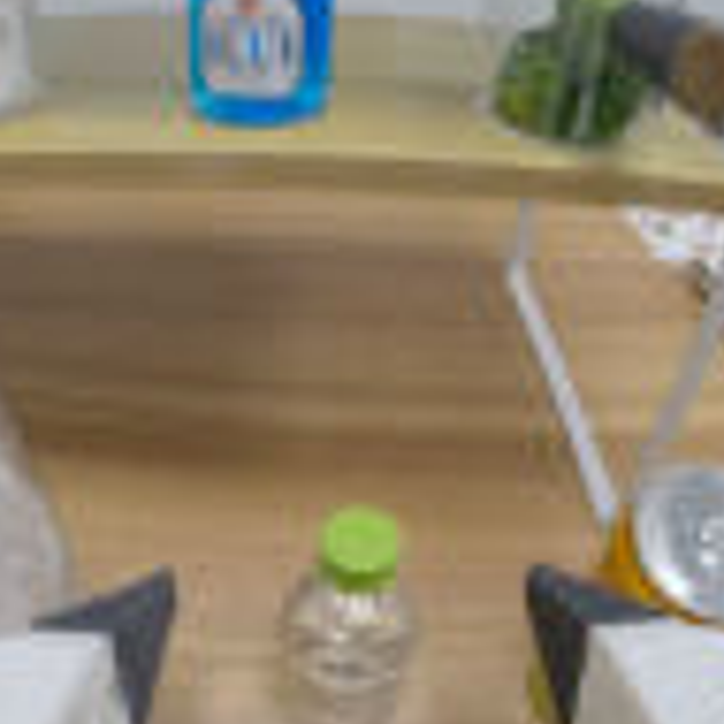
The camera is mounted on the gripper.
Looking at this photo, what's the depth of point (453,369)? It's about 34.3 centimeters away.
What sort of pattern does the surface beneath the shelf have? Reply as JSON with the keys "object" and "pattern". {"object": "surface beneath the shelf", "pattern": "wood grain"}
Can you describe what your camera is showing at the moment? I'm looking down at a wood-grain surface, with a clear bottle between the two dark-tipped fingers of my gripper and a drink can off to the right. Beyond them is a raised, pale wooden shelf holding a bottle of blue liquid and a clear container with something green in it.
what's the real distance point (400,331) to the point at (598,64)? Estimated: 22.9 centimeters.
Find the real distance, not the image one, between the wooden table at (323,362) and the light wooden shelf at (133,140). They're about 19.9 centimeters apart.
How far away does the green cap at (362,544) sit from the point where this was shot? The camera is 14.2 centimeters from the green cap at (362,544).
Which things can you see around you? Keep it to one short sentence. I can see a clear capped bottle, a drink can, a bottle of blue liquid, a clear container with something green inside, and a raised shelf with a metal leg.
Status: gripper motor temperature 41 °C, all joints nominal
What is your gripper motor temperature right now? 41 °C
